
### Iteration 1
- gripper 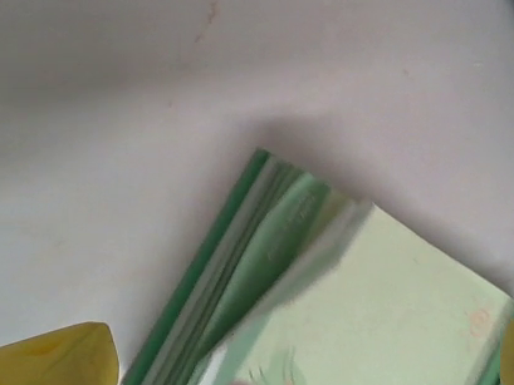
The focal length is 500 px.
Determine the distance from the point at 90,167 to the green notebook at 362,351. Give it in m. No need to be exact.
roughly 0.11 meters

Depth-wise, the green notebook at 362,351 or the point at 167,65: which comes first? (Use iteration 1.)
The point at 167,65 is closer.

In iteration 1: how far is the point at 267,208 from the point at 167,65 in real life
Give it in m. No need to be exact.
Around 0.05 meters, point to point.


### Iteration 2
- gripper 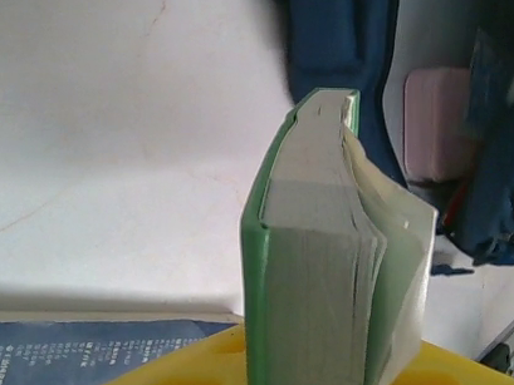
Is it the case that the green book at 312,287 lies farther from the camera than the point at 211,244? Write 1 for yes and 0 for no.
0


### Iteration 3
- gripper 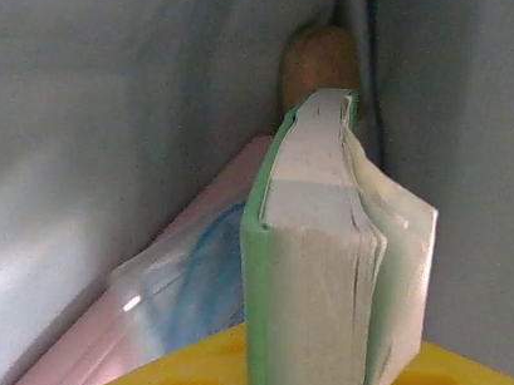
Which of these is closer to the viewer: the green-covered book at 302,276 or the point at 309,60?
The green-covered book at 302,276 sits closer.

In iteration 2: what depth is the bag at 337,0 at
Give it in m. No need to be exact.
Around 0.26 meters.


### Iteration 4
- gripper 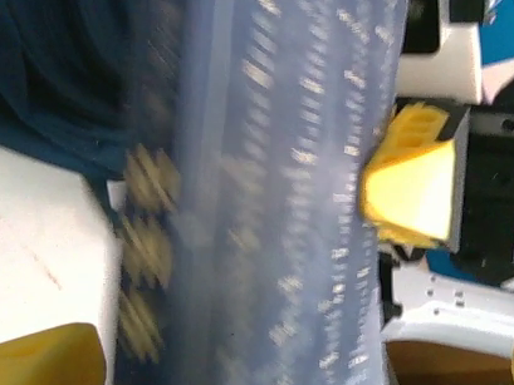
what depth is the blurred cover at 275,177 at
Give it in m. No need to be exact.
0.11 meters from the camera.

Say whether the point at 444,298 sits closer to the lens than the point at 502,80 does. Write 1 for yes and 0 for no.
1

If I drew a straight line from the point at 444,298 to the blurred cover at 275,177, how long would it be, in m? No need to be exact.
About 0.37 meters, straight-line.


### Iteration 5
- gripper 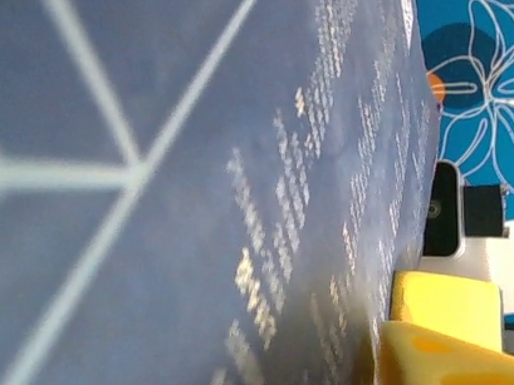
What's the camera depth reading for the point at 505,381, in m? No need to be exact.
Approximately 0.07 meters.


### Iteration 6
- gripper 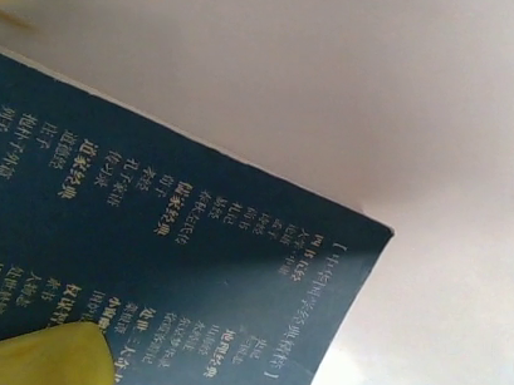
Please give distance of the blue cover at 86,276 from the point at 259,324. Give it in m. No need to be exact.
About 0.03 meters, straight-line.

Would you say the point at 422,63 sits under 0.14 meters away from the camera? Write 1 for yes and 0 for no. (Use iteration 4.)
0

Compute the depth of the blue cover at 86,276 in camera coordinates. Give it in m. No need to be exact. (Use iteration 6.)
0.09 meters, roughly.

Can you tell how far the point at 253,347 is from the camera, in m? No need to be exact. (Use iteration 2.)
0.06 meters, roughly.

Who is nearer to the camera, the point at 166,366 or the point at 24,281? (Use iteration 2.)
the point at 166,366

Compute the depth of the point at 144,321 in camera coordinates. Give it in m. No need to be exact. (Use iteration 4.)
The depth is 0.09 meters.

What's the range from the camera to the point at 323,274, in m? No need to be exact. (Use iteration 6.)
About 0.10 meters from the camera.

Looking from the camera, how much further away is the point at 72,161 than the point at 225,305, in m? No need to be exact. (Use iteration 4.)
I'd say 0.24 meters.

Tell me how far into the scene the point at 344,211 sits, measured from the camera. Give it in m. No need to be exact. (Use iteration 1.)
About 0.15 meters from the camera.

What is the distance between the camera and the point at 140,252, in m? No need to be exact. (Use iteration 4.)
Close to 0.09 meters.

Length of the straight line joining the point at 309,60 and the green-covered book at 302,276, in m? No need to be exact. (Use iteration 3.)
Straight line: 0.18 meters.

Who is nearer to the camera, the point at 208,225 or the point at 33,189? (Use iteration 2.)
The point at 33,189 is the nearer one.

